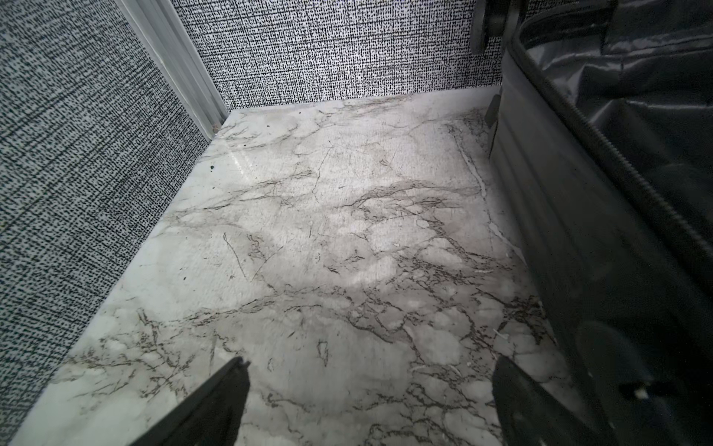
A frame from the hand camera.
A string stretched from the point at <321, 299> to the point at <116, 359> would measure sixteen centimetres.
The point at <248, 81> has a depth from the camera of thirty-nine centimetres.
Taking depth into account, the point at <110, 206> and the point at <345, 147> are twenty-six centimetres apart.
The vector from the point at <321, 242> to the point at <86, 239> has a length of twenty-three centimetres.
